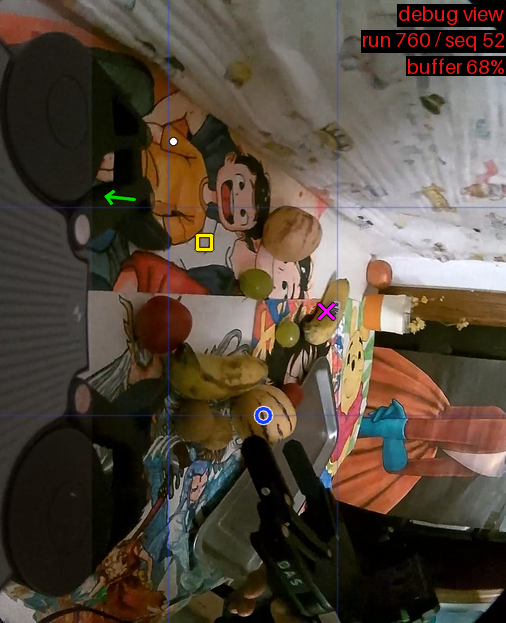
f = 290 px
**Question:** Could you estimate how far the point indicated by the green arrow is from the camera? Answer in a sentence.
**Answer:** The camera sees the point indicated by the green arrow at a depth of 2.7 in.

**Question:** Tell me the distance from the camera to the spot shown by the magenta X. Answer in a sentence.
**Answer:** The spot shown by the magenta X has a depth from the camera of 13.9 in.

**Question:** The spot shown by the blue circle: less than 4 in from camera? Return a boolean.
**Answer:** False

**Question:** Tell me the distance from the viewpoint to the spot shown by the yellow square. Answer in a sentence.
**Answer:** Looking through the camera, the spot shown by the yellow square is about 7.8 in away.

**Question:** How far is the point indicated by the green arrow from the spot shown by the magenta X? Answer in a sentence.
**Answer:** The 3D distance between the point indicated by the green arrow and the spot shown by the magenta X comes to 12.7 in.

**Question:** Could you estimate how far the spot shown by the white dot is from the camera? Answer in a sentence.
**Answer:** The spot shown by the white dot is at a depth of 6.2 in.

